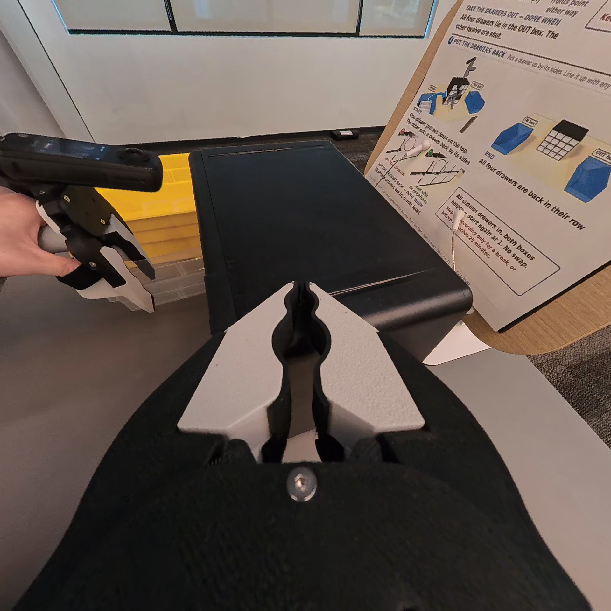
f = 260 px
The range from the camera to the spot at <121, 345> is 0.36 m.
The range offset of the spot at <607, 327> beyond the spot at <490, 12> is 1.06 m.
The spot at <312, 61> sits 2.32 m from the camera.
The spot at <19, 62> lies at roughly 1.73 m from the camera.
The distance from the camera to the spot at <324, 304> comes out to 0.11 m.
